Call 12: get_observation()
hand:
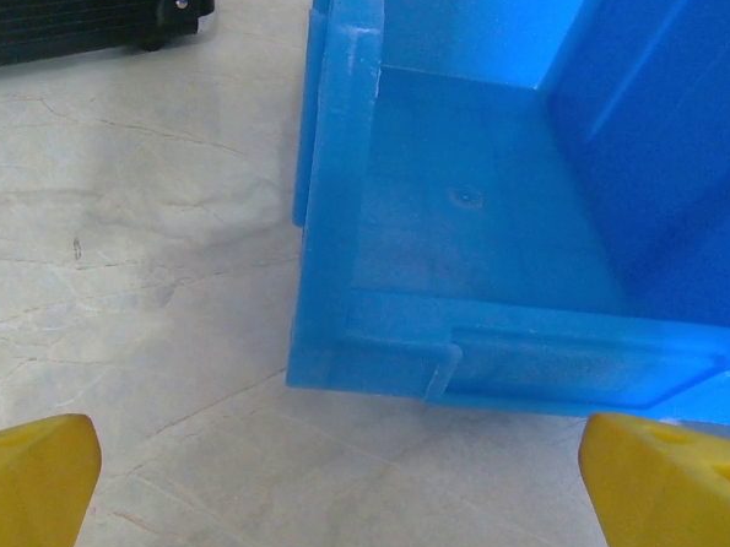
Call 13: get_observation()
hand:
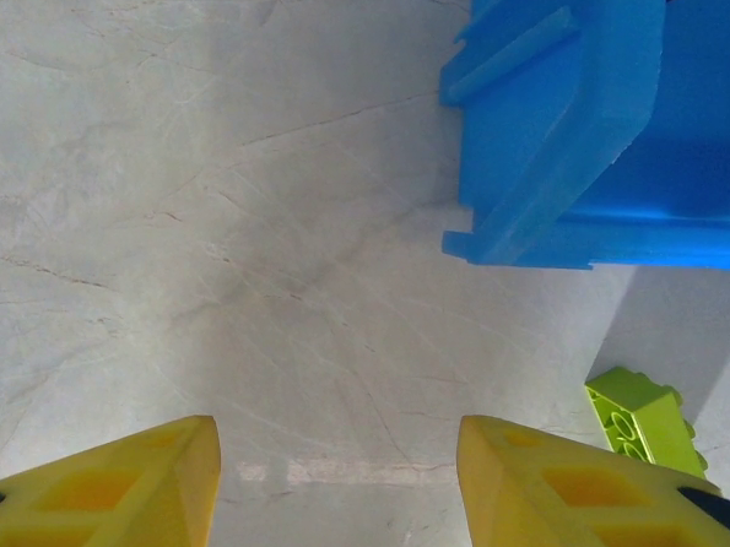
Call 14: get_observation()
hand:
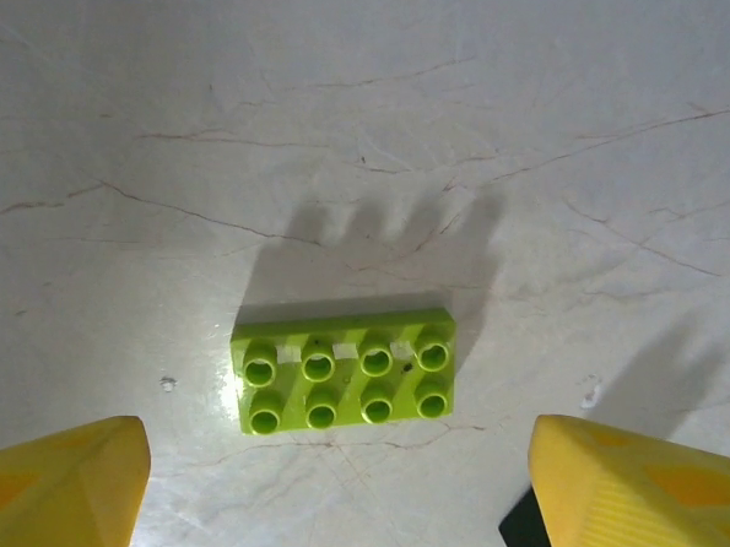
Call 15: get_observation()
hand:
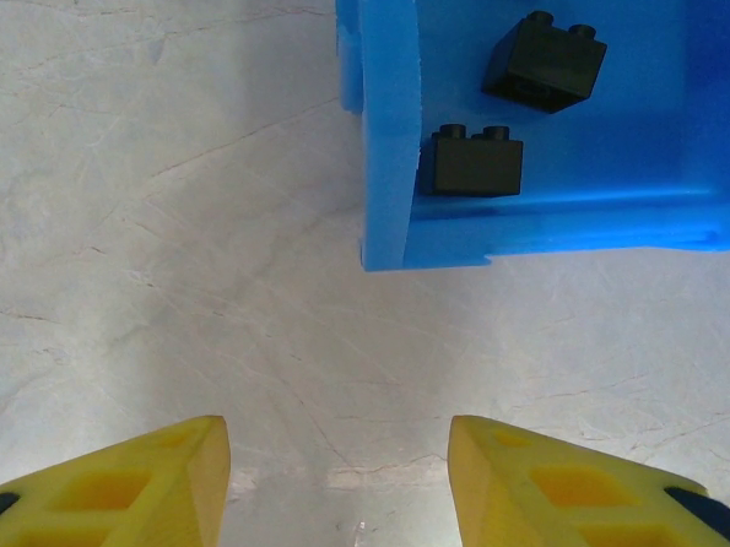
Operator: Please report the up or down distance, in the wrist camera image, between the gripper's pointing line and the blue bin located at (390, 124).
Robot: 55 mm up
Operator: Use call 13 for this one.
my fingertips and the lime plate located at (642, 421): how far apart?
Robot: 158 mm
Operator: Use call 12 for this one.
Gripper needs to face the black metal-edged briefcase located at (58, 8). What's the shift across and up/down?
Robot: 133 mm to the left, 81 mm up
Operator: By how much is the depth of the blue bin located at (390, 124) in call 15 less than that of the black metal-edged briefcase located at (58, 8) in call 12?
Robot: 135 mm
